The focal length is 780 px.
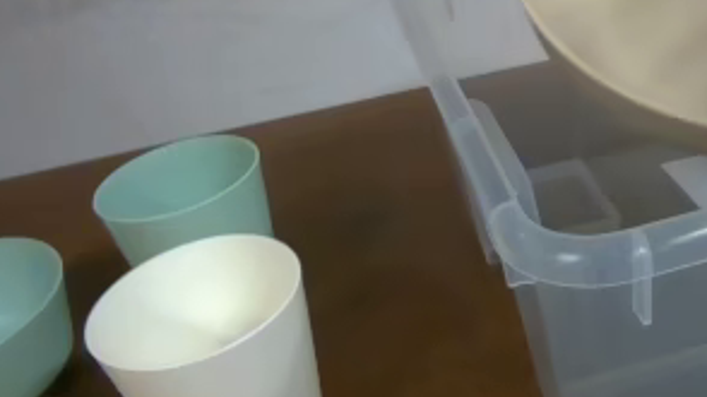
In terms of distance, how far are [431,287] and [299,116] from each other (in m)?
0.264

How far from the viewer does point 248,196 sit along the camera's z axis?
1.237 feet

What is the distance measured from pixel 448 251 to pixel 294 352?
0.162 m

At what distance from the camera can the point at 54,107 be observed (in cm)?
62.7

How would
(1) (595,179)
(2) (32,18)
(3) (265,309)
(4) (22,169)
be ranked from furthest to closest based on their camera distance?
(4) (22,169) → (2) (32,18) → (1) (595,179) → (3) (265,309)

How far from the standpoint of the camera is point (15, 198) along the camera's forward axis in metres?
0.618

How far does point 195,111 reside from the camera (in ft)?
2.076

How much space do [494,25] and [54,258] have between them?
0.848ft

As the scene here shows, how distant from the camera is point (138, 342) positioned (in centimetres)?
31.3

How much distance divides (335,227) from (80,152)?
0.870ft

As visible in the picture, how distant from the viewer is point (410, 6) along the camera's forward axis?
0.387 m

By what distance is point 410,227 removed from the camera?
0.459 meters

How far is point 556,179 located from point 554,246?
0.906 ft

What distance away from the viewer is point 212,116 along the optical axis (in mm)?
636

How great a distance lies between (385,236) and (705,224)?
28.6cm

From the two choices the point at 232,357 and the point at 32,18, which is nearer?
the point at 232,357

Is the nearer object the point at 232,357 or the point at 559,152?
the point at 232,357

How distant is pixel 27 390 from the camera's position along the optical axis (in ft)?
1.291

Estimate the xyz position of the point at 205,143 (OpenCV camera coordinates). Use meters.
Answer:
(-0.073, -0.029, 0.413)

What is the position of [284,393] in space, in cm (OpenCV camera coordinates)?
(-2.3, 7.0, 29.2)

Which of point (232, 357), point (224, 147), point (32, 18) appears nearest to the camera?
point (232, 357)

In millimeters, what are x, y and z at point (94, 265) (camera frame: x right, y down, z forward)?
(-154, 40, 511)

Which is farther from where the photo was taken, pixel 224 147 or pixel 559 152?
pixel 559 152
